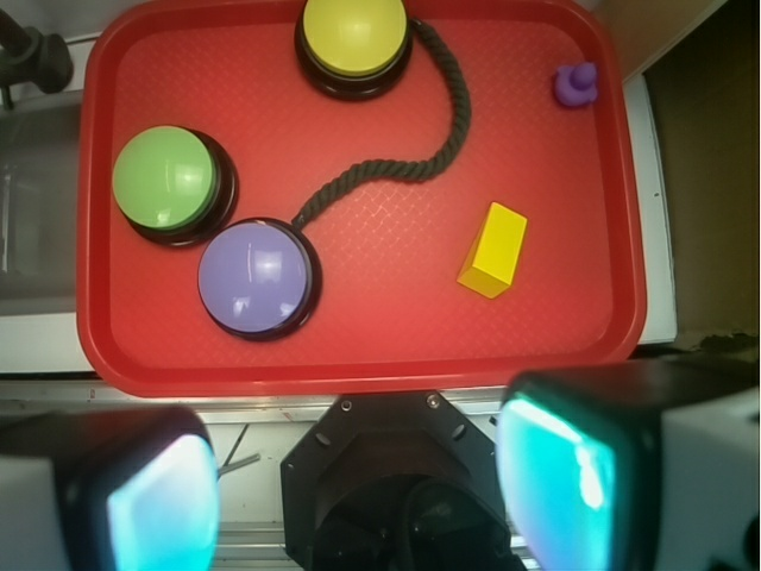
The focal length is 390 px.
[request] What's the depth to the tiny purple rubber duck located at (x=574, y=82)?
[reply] 28.9 cm
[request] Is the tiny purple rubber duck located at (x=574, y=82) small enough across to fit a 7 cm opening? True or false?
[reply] true
